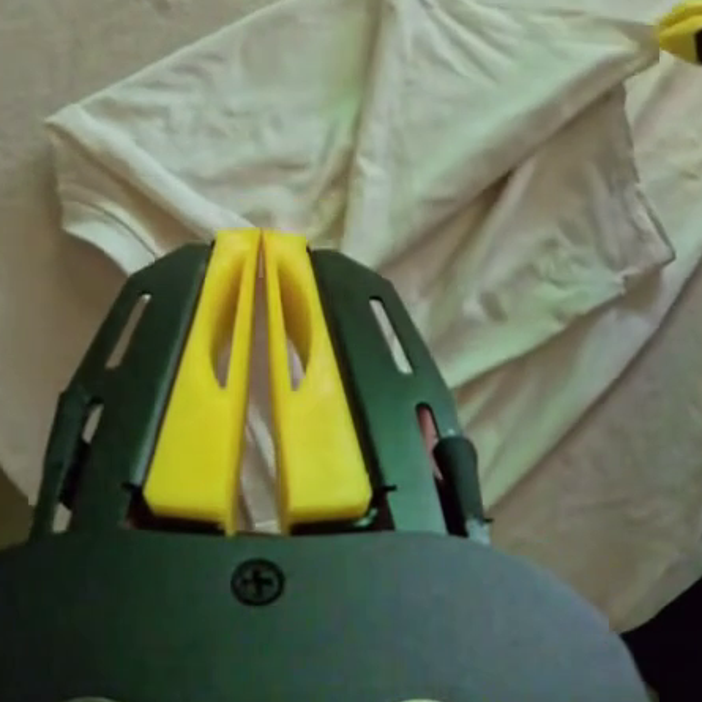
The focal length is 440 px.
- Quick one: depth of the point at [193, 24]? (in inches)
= 6.7
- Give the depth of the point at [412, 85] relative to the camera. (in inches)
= 7.8
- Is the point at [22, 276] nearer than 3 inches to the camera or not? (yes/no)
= no
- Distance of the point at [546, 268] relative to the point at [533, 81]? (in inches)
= 4.0
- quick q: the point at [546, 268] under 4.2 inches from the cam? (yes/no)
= no
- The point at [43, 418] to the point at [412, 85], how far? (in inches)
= 9.6
